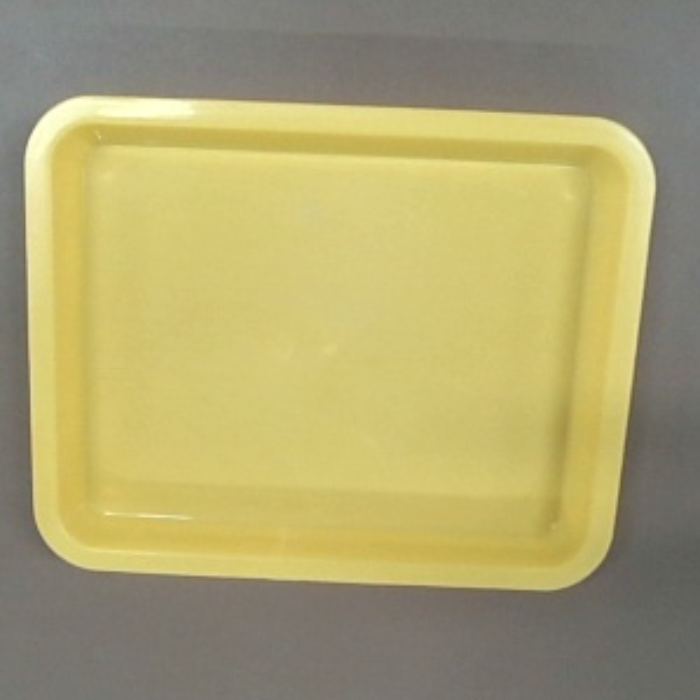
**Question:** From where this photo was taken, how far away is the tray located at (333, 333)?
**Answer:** 0.522 m

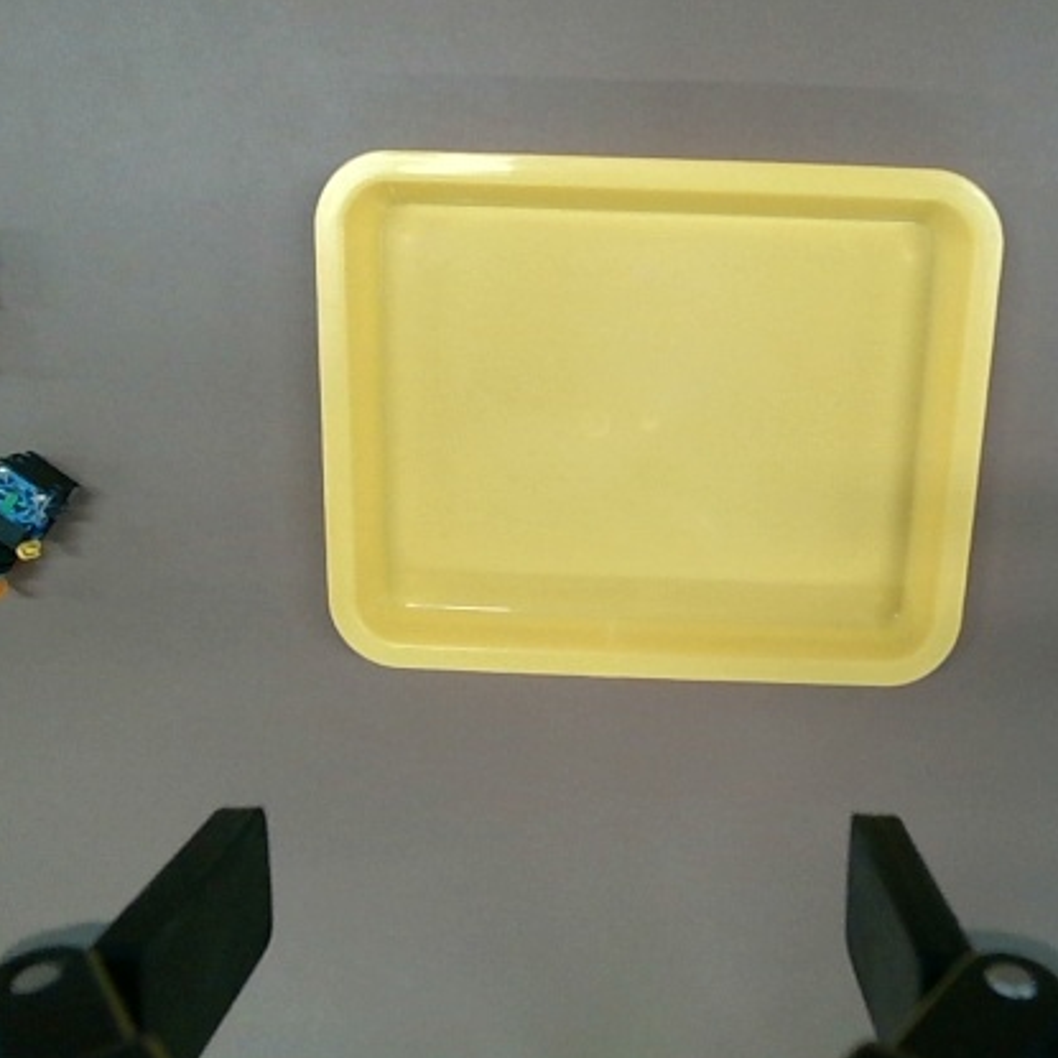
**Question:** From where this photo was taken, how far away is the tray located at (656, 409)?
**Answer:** 0.521 m

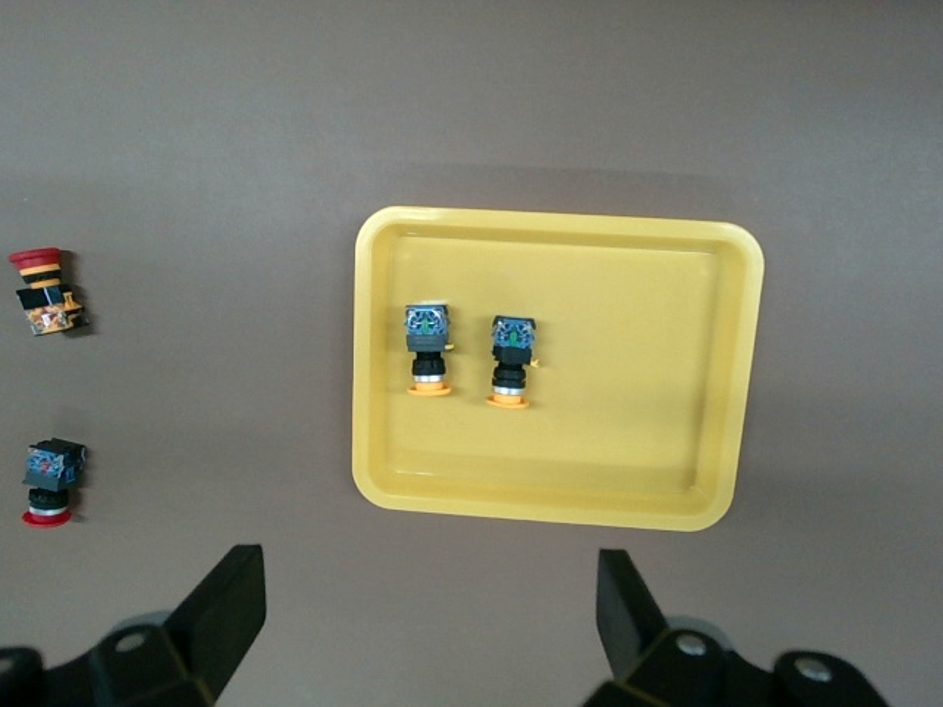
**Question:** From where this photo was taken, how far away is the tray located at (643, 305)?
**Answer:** 0.493 m

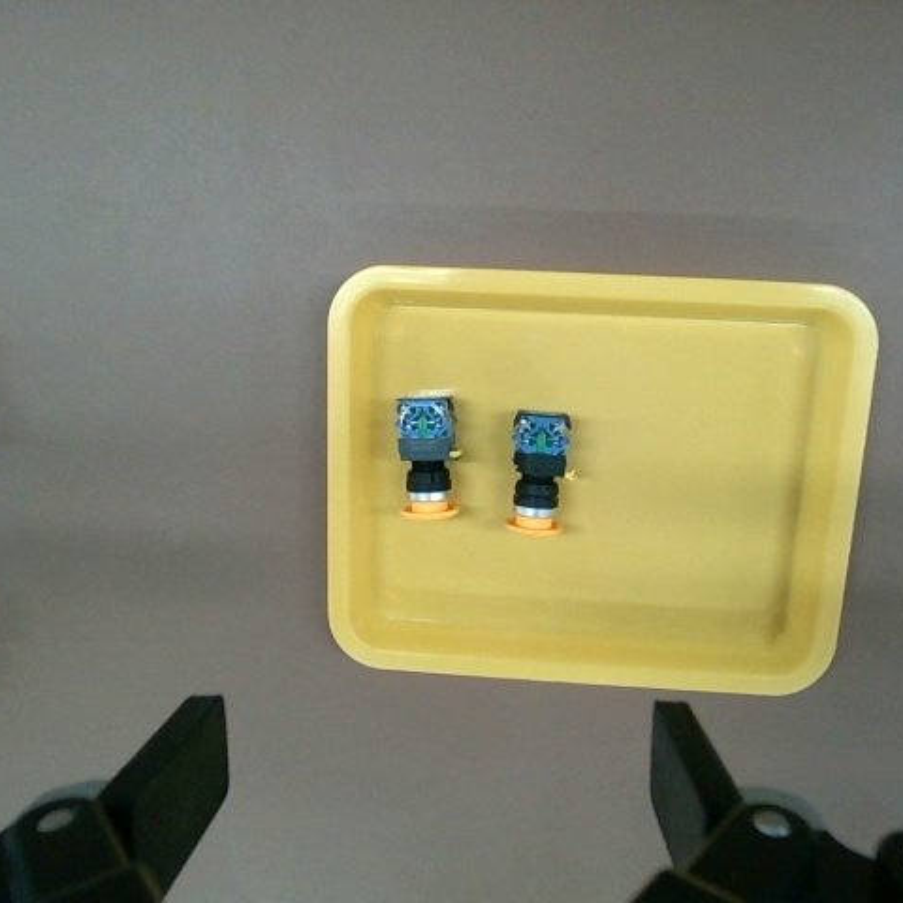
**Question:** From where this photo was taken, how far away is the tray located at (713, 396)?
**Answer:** 0.470 m

